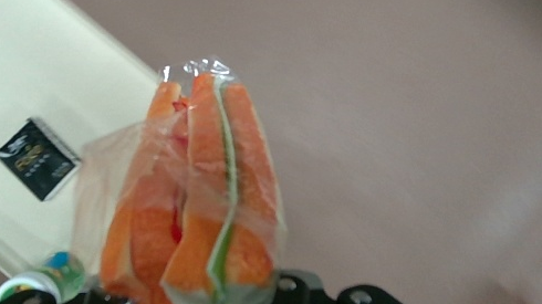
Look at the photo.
Do you know how wide the black packet is? (in cm)

About 7.3 centimeters, judging by the image.

Which is closer: the sandwich, the black packet?

the sandwich

